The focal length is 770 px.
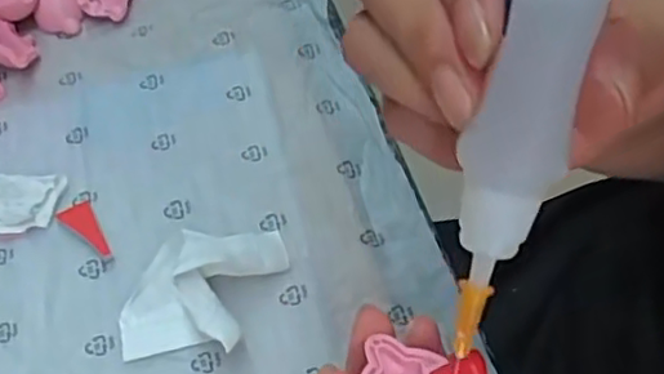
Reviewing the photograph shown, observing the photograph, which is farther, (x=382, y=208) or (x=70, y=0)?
(x=70, y=0)

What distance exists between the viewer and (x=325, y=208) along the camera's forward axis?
1.155 ft

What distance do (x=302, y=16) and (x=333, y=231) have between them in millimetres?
139

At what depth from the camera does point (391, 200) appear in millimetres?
356

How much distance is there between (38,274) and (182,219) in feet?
0.225

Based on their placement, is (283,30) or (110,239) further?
(283,30)

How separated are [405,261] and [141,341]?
118 mm

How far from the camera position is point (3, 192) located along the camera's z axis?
0.357 meters

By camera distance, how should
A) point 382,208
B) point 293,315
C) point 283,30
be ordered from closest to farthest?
1. point 293,315
2. point 382,208
3. point 283,30

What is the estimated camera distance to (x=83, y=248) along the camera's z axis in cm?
34.2

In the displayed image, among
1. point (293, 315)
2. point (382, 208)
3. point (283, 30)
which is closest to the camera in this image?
point (293, 315)

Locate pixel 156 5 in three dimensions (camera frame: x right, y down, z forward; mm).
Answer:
(-97, -100, 424)

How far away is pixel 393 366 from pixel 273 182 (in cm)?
16.5

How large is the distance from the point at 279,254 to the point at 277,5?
15.8 centimetres

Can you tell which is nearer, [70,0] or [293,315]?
[293,315]

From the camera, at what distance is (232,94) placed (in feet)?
1.270

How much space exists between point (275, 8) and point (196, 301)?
187 mm

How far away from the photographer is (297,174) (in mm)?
361

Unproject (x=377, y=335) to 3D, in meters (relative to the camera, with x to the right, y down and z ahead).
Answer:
(0.012, 0.040, 0.209)

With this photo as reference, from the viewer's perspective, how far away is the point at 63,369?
0.312 metres

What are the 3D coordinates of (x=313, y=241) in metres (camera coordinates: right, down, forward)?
(-0.008, 0.024, 0.341)

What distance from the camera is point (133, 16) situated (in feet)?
1.388

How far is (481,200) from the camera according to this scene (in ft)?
0.535
